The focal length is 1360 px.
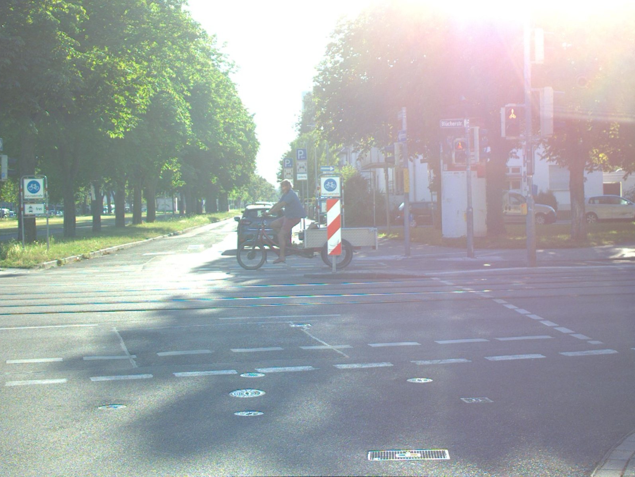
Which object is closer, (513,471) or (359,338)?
(513,471)

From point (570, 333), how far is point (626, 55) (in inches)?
735

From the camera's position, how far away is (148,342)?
14210mm

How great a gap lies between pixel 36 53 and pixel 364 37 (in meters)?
16.5

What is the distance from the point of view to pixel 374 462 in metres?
8.01

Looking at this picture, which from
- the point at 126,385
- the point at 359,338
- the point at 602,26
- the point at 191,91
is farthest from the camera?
the point at 191,91

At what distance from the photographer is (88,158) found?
60.9m

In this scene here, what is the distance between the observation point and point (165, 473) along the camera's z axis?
7.77 m

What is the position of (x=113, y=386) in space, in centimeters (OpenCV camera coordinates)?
(-167, 121, 1117)

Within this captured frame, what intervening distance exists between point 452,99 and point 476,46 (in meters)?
1.86

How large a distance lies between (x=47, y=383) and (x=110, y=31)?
35.6 metres

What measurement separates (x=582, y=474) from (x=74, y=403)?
4.41m

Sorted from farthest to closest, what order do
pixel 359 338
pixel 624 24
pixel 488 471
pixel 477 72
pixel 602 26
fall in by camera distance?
1. pixel 477 72
2. pixel 602 26
3. pixel 624 24
4. pixel 359 338
5. pixel 488 471

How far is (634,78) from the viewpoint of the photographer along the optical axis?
107 ft

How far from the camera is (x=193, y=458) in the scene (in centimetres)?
817

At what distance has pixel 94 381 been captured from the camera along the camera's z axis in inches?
459

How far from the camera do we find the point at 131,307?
717 inches

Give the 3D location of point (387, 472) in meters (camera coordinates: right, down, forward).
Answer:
(0.40, 1.32, 7.78)

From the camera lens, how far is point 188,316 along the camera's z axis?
16.8 meters

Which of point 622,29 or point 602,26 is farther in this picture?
point 602,26

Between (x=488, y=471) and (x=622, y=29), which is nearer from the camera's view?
(x=488, y=471)

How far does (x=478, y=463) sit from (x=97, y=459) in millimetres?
2287

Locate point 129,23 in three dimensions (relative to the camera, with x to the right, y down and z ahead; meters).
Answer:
(-6.40, -7.25, 46.32)
